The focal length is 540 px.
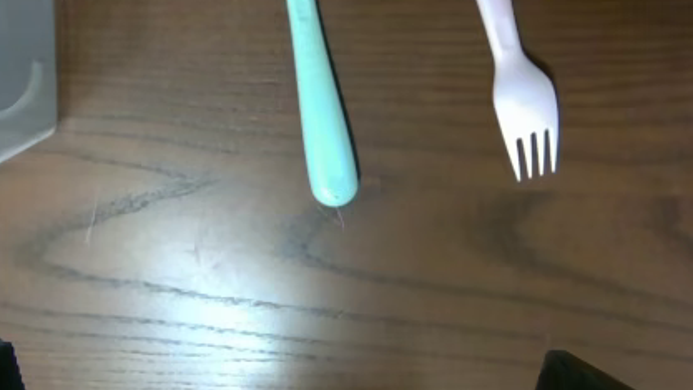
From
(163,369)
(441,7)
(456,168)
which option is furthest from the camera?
(163,369)

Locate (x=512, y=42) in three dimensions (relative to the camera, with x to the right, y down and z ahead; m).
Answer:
(0.070, -0.066, 0.243)

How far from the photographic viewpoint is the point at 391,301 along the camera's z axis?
0.916ft

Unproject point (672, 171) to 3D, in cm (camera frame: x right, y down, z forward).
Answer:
(14.7, -1.1, 26.8)

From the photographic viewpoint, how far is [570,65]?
0.25 metres

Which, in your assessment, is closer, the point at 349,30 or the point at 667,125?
the point at 349,30

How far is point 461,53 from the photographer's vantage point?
0.811 feet

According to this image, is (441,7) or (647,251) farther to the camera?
(647,251)

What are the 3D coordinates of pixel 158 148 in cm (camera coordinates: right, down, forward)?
(-9.1, -2.2, 25.0)

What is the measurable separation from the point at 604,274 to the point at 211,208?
0.635ft

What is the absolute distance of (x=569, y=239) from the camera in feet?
0.90

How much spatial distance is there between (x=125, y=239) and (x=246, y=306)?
0.233ft

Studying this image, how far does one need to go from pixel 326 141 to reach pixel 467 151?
6.6 centimetres

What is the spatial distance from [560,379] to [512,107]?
0.559 feet

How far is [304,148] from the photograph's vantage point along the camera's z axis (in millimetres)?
254

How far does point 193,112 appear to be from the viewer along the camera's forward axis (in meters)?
0.25

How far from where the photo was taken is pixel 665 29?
0.819ft

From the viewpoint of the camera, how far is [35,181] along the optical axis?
9.85 inches

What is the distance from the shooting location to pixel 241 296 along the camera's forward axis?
27.4cm

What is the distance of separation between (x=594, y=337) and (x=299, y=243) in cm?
15.6

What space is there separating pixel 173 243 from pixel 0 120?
9.9 centimetres

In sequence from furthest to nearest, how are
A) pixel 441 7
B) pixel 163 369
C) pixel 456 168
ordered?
1. pixel 163 369
2. pixel 456 168
3. pixel 441 7
